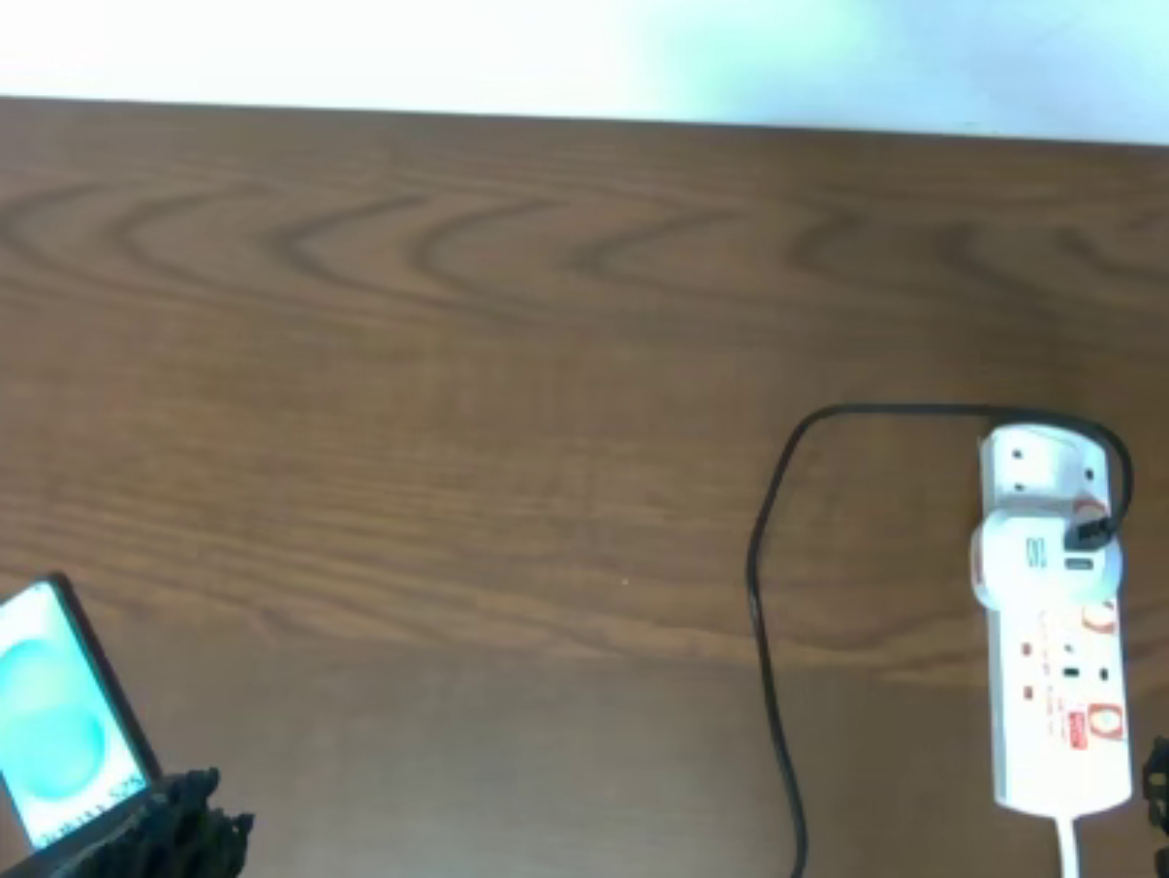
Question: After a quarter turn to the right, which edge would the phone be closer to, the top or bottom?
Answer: Top.

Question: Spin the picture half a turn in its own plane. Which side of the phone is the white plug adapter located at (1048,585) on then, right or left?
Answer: Left.

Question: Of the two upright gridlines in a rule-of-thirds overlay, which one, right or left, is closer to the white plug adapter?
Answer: Right.

